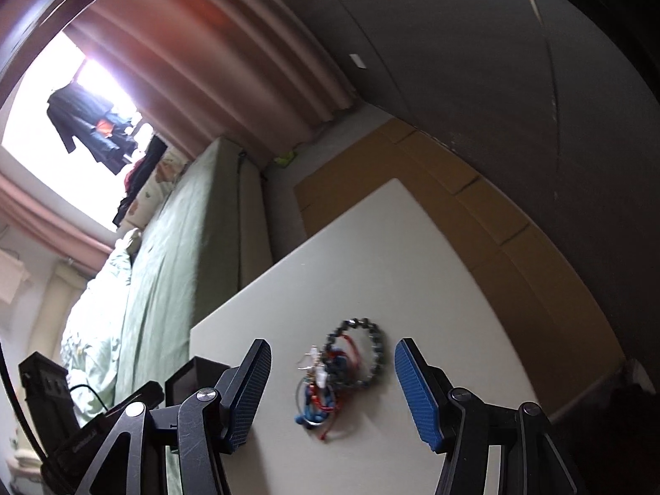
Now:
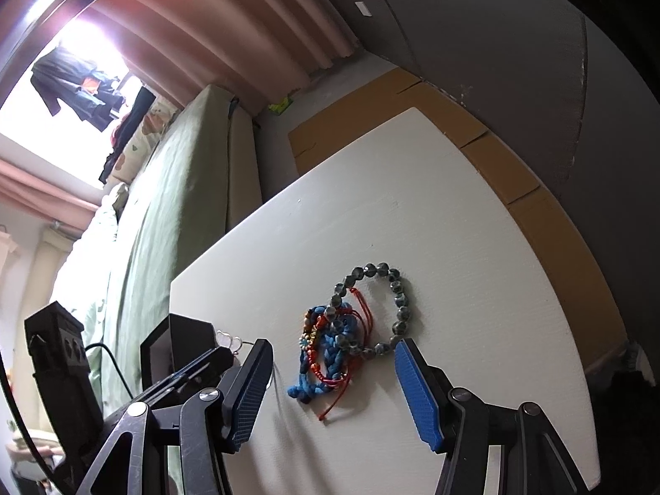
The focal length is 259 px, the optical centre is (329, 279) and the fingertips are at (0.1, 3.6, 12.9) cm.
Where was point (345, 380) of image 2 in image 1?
[339, 408]
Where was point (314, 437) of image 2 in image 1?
[315, 456]
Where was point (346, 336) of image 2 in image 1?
[337, 374]
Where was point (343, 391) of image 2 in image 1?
[336, 417]
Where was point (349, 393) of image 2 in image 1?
[342, 419]
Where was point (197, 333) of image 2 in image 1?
[218, 373]
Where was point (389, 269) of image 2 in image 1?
[370, 323]
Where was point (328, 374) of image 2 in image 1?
[326, 403]
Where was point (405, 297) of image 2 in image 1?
[381, 345]
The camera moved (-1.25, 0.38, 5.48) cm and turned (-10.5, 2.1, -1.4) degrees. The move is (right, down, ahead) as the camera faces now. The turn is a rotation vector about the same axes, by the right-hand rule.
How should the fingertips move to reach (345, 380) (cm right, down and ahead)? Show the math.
Same point in image 1: (339, 408)
Lens distortion: too large to triangulate
Depth ≈ 16.8 cm
Right of the camera ≈ 1.1 cm
Down from the camera ≈ 6.9 cm
Offset = (right, down, depth) - fingertips = (1.1, 6.9, 16.8) - (0.1, 3.6, 12.9) = (1.0, 3.3, 3.9) cm
Between the fingers? no
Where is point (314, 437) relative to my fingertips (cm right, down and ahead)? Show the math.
Same point in image 1: (315, 456)
Lens distortion: too large to triangulate
Depth ≈ 17.3 cm
Right of the camera ≈ -1.2 cm
Down from the camera ≈ 12.3 cm
Offset = (right, down, depth) - fingertips = (-1.2, 12.3, 17.3) - (0.1, 3.6, 12.9) = (-1.3, 8.7, 4.4) cm
Between the fingers? no
